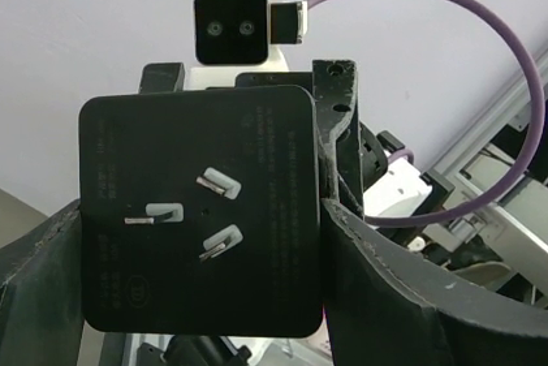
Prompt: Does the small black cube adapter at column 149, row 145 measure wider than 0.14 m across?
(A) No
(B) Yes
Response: (A) No

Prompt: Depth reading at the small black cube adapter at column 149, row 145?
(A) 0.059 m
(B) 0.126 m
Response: (B) 0.126 m

